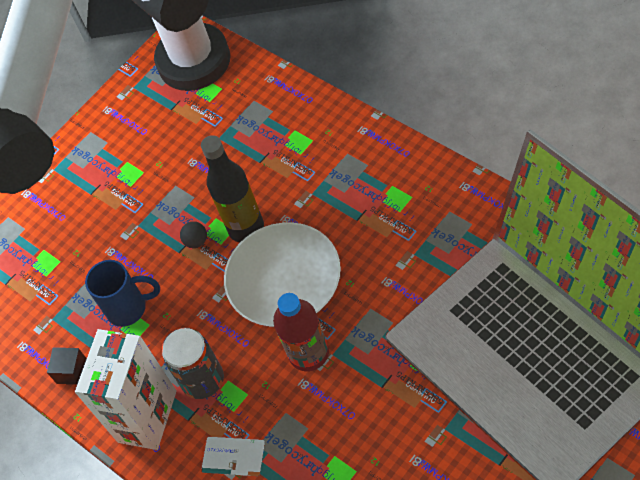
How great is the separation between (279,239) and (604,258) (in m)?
0.50

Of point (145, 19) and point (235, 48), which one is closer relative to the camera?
point (235, 48)

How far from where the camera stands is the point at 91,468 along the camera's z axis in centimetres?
260.4

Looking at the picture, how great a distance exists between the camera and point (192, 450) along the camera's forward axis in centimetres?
173.3

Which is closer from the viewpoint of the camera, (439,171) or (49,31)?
(49,31)

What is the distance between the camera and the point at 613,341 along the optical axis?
169.9 centimetres

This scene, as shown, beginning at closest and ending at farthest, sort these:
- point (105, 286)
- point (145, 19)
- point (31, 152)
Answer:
1. point (31, 152)
2. point (105, 286)
3. point (145, 19)

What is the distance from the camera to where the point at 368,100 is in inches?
117.48

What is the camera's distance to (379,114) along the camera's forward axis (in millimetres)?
1982

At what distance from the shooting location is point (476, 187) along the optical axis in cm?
188.0

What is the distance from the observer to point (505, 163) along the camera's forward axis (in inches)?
111.21

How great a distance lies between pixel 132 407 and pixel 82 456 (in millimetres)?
1053

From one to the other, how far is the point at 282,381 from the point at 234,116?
50.1 cm

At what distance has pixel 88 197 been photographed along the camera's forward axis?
1.99 metres

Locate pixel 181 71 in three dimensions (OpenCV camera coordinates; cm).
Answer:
(-23.7, -28.8, 205.3)

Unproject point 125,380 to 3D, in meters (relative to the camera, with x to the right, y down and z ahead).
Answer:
(-0.259, 0.187, 1.598)

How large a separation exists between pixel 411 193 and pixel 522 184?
0.23 meters
